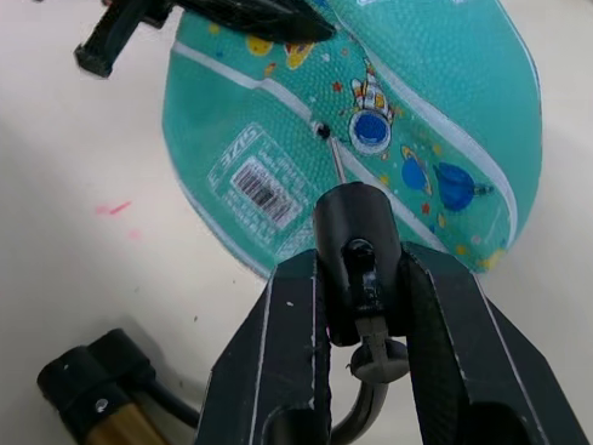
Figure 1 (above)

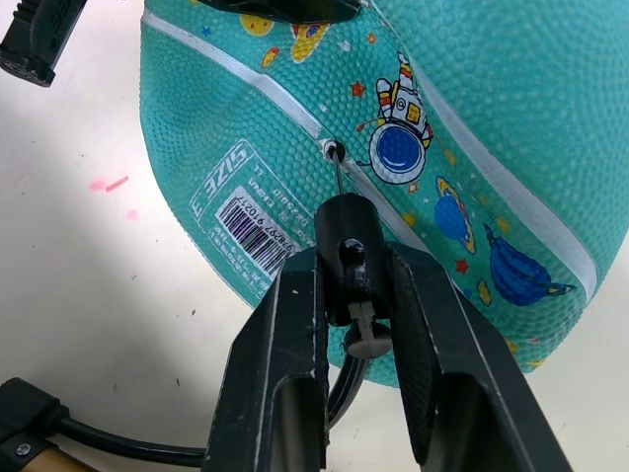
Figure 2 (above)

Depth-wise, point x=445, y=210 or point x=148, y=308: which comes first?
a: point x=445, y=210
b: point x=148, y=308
a
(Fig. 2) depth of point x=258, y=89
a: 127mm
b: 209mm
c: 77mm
a
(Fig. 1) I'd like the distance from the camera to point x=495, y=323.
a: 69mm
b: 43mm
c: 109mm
a
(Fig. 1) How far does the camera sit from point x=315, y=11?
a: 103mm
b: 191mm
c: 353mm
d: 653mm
b
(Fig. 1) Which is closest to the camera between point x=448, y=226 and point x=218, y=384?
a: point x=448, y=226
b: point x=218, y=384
b
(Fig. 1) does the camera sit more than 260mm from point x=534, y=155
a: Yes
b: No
b
